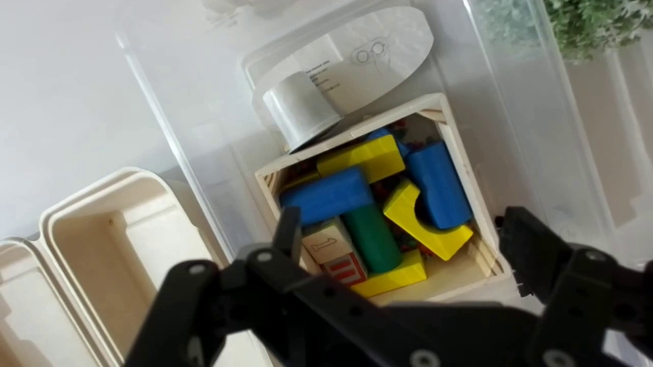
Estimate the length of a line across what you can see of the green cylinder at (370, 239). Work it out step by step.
True size ≈ 3.0 cm
Edges: (355, 247), (390, 231)
Apparent size = √((390 − 355)² + (247 − 231)²) = 38 px
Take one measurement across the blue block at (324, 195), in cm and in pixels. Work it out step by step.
True size ≈ 2.8 cm
Edges: (319, 179), (332, 217)
Apparent size = √((332 − 319)² + (217 − 179)²) = 40 px
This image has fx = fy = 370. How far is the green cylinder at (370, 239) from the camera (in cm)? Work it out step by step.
Depth = focal length × true size ÷ apparent size = 370 × 3.0 ÷ 38 = 29.2 cm
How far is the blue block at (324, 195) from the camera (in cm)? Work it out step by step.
Depth = focal length × true size ÷ apparent size = 370 × 2.8 ÷ 40 = 25.9 cm
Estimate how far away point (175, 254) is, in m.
0.323
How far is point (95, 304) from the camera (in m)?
0.319
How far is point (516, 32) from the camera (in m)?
0.214
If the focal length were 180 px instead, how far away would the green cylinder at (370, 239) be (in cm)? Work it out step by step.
Depth = focal length × true size ÷ apparent size = 180 × 3.0 ÷ 38 = 14.2 cm
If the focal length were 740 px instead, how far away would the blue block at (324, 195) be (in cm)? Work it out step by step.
Depth = focal length × true size ÷ apparent size = 740 × 2.8 ÷ 40 = 51.8 cm
